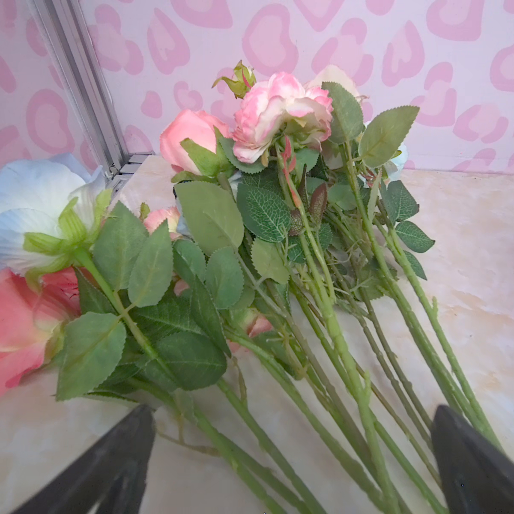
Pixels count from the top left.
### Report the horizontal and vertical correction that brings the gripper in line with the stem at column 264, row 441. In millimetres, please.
15 millimetres left, then 73 millimetres down

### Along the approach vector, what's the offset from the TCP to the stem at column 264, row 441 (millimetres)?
about 38 millimetres

